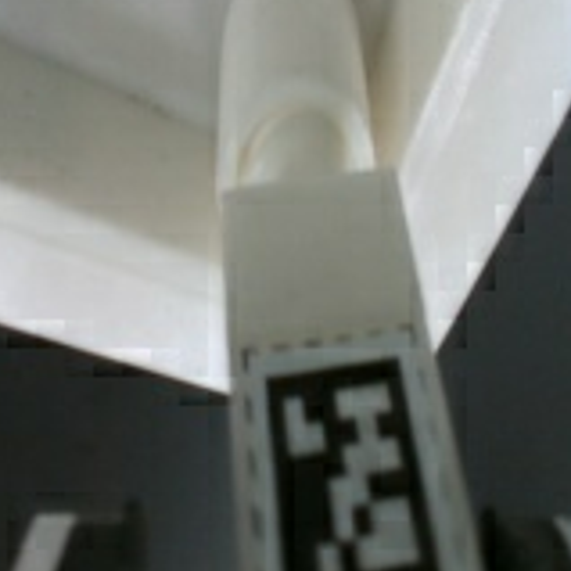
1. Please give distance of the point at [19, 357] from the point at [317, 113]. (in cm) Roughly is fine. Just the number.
13
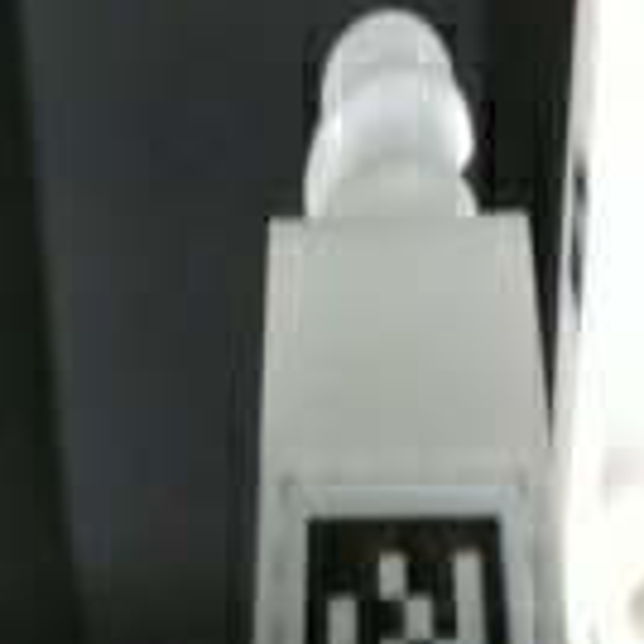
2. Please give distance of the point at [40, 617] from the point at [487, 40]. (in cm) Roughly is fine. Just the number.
17
